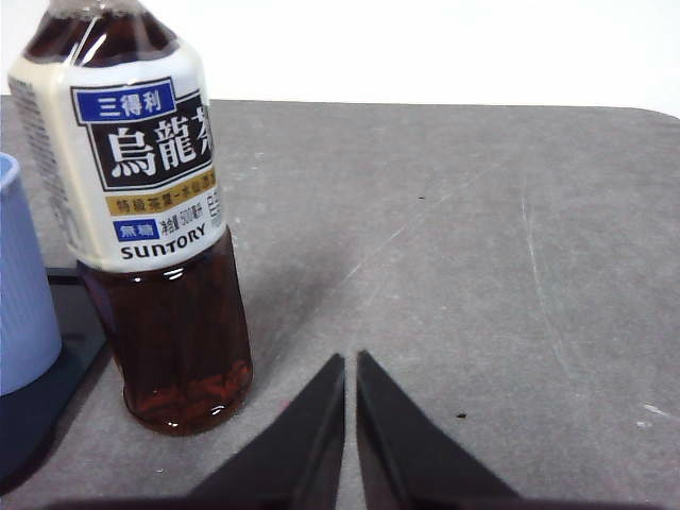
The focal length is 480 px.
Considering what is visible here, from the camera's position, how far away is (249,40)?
2.110 feet

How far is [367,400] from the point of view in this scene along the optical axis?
0.10m

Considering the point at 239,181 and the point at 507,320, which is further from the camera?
the point at 239,181

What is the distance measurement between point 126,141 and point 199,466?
15.0cm

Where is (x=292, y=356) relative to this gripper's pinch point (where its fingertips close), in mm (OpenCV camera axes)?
(-33, 30, 156)

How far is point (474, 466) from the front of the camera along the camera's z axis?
2.87 inches

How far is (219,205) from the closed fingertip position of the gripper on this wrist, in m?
0.10

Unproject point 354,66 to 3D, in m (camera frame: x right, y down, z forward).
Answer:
(0.008, -0.256, 0.656)

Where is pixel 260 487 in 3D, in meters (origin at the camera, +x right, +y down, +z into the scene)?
(-0.012, 0.033, 0.068)

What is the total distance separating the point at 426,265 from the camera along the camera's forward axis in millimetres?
357

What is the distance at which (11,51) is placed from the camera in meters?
0.65

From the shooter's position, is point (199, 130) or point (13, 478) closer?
point (199, 130)

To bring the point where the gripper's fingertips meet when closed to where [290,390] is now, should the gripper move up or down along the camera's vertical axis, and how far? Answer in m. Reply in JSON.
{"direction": "down", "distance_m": 0.044}

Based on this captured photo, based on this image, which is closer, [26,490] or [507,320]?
[26,490]

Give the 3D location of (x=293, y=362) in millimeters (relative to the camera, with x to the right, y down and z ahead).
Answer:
(-31, 63, 275)

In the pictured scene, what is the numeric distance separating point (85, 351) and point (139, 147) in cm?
16.6

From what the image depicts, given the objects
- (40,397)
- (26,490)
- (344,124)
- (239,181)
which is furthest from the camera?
(344,124)

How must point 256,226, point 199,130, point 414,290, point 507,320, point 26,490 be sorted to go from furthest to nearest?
point 256,226, point 414,290, point 507,320, point 26,490, point 199,130

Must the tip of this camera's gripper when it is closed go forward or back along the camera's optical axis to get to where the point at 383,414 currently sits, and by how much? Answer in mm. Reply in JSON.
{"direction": "back", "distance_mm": 35}

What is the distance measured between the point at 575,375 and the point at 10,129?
0.64 m

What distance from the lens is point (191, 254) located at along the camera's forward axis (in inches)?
7.38

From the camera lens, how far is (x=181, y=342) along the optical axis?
0.21 meters

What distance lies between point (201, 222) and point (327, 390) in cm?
11.0

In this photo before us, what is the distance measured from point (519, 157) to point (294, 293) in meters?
0.33

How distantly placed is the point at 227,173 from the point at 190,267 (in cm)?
30.7

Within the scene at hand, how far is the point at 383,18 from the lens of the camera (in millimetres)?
623

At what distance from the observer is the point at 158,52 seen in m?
0.16
